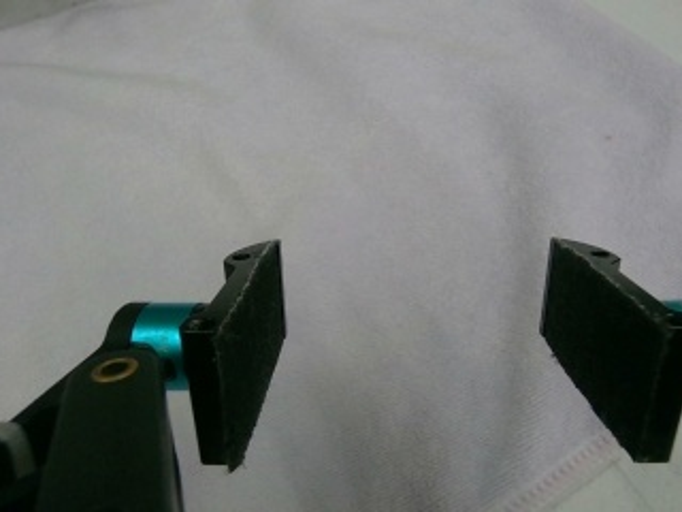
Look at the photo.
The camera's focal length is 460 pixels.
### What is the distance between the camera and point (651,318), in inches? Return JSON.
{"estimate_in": 2.7}

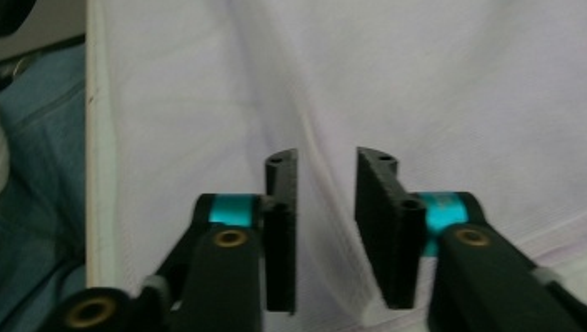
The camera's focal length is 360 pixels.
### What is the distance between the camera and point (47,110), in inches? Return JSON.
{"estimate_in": 13.9}

